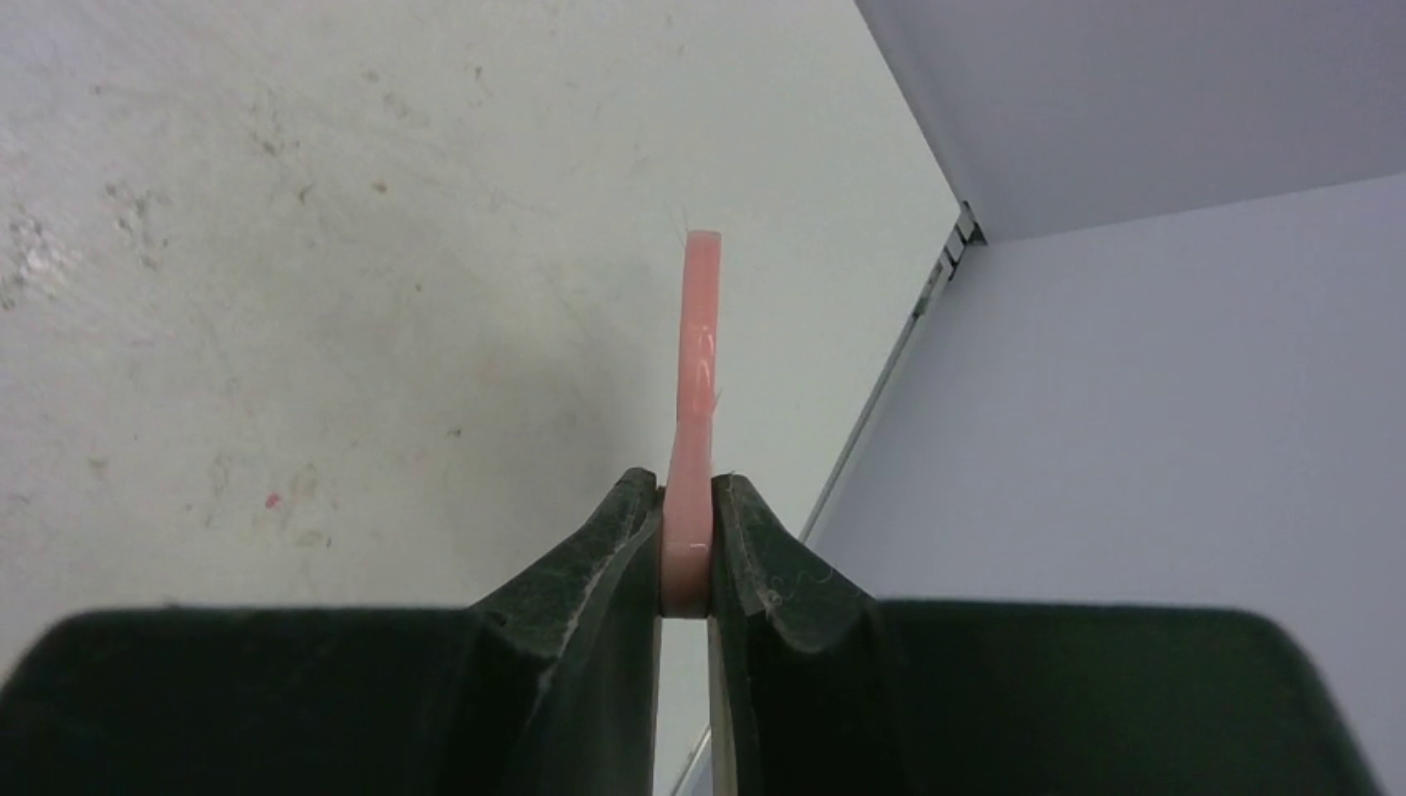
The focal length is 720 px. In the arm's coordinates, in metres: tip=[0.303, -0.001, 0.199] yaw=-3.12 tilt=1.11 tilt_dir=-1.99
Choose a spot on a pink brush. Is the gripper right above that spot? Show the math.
Pink brush: at (685, 551)
Going straight down, the gripper lands at: (386, 467)
Error right in the image ~ -0.018 m (measured parallel to the ground, though from here the point appears right of the landing spot)
Error up in the image ~ -0.010 m
Image right, in the arm's axes = (cos(yaw), sin(yaw)) = (cos(-3.12), sin(-3.12)) = (-1.000, -0.022)
Image up, in the arm's axes = (-sin(yaw), cos(yaw)) = (0.022, -1.000)
Move = error right * image right + error up * image up = -0.018 * (-1.000, -0.022) + (-0.010) * (0.022, -1.000) = (0.018, 0.010) m
New position = tip + move = (0.303, -0.001) + (0.018, 0.010) = (0.321, 0.009) m
Distance to move = sqrt(0.018**2 + 0.010**2) = 0.021 m
Lined up (within 0.02 m)? 0.021 >= 0.02, so no
